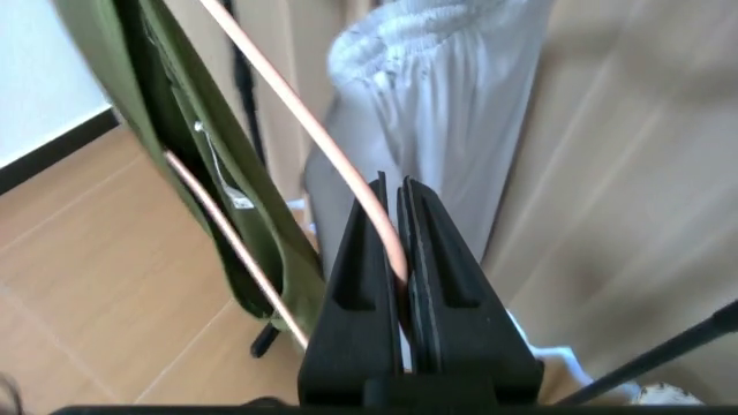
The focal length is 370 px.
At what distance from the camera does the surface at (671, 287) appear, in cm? 69.3cm
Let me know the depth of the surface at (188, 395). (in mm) 1065mm
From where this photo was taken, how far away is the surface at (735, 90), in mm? 431mm
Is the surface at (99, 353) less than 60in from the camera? yes
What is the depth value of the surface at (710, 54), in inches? 16.4in
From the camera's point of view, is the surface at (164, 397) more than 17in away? yes
